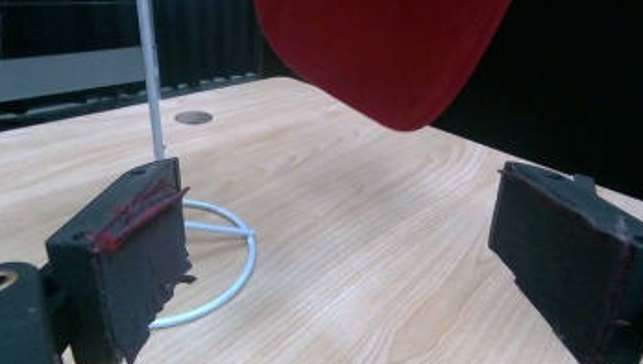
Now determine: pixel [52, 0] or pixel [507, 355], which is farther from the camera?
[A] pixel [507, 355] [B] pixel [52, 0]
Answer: B
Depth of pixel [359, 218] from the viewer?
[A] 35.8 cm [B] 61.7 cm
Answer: A
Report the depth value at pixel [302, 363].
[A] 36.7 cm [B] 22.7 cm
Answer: B
